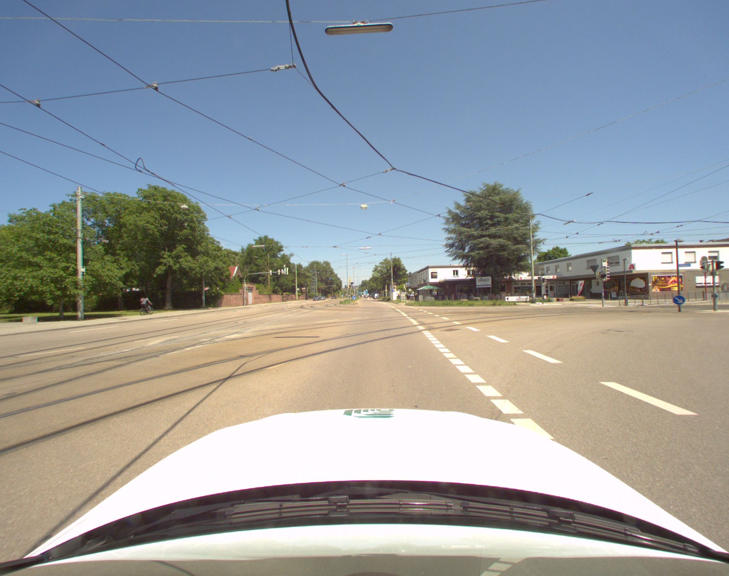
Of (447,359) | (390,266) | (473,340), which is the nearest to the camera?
(447,359)

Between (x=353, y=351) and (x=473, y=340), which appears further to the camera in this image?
(x=473, y=340)

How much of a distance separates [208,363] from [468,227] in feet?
156

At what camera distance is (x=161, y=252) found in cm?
3387

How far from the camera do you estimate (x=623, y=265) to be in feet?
135

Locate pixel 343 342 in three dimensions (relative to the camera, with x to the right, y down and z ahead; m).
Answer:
(-0.65, 1.75, 10.02)

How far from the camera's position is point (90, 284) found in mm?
24045

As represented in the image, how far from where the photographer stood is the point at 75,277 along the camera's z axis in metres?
24.0

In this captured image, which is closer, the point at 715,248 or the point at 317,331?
the point at 317,331

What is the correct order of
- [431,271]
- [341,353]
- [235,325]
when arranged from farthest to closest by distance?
[431,271] > [235,325] > [341,353]

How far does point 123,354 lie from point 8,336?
12.2m

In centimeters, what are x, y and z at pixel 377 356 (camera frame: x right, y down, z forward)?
(32, 167, 772)

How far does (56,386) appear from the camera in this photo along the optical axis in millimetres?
5610

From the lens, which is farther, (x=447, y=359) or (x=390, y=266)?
(x=390, y=266)

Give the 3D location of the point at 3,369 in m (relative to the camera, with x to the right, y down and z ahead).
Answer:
(-8.34, 1.86, 7.19)

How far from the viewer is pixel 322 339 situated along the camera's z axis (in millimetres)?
10962

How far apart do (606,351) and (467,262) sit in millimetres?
42429

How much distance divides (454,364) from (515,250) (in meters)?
42.4

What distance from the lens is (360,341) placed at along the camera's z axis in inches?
408

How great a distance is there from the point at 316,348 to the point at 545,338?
24.1 ft

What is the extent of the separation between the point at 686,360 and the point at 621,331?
5405 millimetres

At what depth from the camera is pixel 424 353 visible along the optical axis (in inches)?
318

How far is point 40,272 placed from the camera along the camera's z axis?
71.5ft
